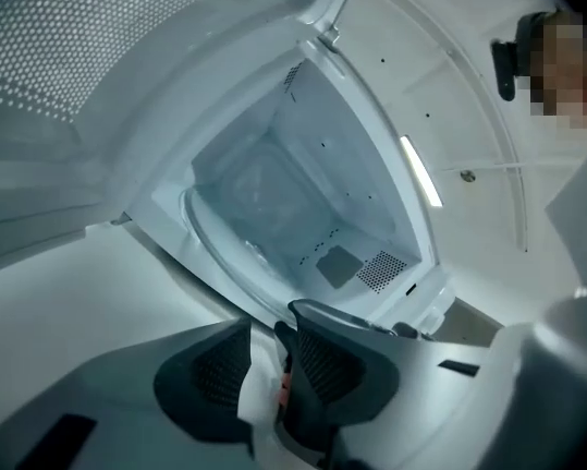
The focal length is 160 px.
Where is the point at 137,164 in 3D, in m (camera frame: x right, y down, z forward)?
(-0.093, -0.044, 0.070)

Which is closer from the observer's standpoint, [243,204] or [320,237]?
[243,204]

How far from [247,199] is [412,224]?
1.014 feet

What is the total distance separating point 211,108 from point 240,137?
191 mm

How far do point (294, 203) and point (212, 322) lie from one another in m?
0.308

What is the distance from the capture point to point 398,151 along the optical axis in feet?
0.470

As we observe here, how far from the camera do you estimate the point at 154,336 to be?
7.5cm

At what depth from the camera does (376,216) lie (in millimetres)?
270

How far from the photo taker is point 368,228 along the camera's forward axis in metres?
0.314

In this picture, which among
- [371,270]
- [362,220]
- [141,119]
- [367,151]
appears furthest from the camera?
[362,220]

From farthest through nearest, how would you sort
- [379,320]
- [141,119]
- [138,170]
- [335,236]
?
[335,236] → [379,320] → [138,170] → [141,119]

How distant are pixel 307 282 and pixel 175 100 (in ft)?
1.126

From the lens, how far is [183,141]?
3.58 inches

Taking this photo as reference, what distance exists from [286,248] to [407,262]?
268mm

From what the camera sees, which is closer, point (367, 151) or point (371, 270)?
point (367, 151)

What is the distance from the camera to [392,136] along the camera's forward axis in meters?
0.137

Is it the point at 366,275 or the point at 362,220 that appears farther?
the point at 362,220

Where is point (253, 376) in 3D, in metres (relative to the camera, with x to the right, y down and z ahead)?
(-0.034, 0.130, 0.119)

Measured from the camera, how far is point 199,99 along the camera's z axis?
72 millimetres

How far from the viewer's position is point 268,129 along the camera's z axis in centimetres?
28.7

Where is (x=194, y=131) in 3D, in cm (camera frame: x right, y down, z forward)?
(-6.7, -7.4, 9.2)

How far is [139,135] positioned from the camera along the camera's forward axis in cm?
5.7

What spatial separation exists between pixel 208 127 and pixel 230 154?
0.212 m
